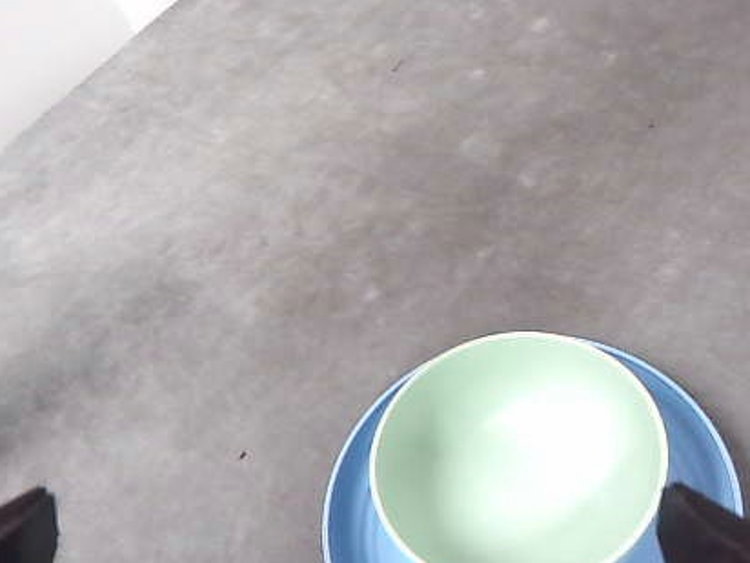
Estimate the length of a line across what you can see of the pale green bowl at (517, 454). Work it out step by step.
Physical size ≈ 13.5 cm
Edges: (370, 464), (667, 464)
Size in pixels = 667 - 370 = 297 px
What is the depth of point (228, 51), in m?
0.795
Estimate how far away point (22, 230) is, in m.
0.711
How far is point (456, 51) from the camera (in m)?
0.683
